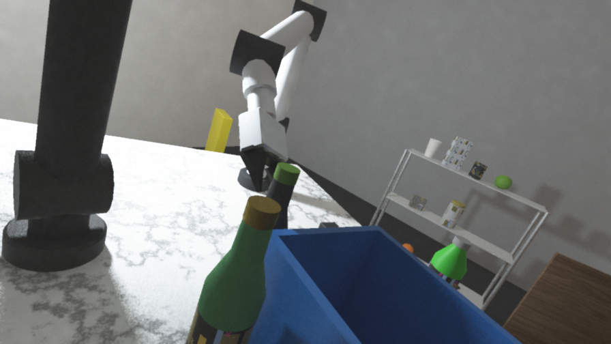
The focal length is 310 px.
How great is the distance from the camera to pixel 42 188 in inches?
14.11

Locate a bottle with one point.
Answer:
(236, 280)

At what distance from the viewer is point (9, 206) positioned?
18.80 inches

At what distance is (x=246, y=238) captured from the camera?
260 mm

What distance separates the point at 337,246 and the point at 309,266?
1.78 inches

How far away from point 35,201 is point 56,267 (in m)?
0.098

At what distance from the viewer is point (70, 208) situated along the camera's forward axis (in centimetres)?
38.8

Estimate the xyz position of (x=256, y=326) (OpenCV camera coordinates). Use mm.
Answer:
(-55, 171, 339)

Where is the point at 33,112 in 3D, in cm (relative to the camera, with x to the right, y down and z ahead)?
(-181.6, -39.4, 204.6)

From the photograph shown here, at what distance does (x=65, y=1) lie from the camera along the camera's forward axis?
28.5 centimetres

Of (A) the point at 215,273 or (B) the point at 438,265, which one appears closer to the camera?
(A) the point at 215,273

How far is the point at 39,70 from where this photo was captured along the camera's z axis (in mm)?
1972

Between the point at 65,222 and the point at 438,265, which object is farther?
the point at 438,265

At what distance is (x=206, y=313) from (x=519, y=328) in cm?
159.0

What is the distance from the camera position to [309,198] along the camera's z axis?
0.919 m

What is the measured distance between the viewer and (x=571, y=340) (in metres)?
1.294

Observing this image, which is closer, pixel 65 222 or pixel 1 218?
pixel 65 222

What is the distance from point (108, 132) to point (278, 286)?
2728mm
